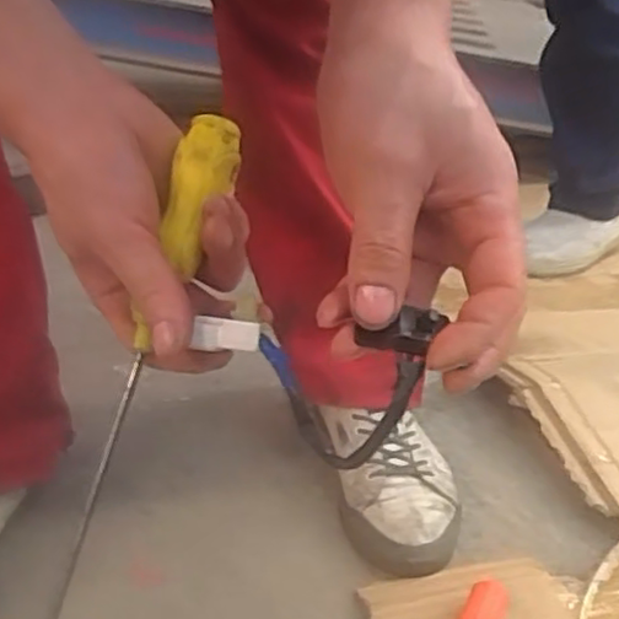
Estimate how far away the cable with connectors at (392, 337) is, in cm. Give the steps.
Opposite edges: (235, 349), (428, 349)
Actual size ≈ 8.7 cm
Size in the image = 428 - 235 = 193 px
Focal length ≈ 800 px
Distance = focal length × actual size / size in the image = 800 × 8.7 / 193 = 36.1 cm
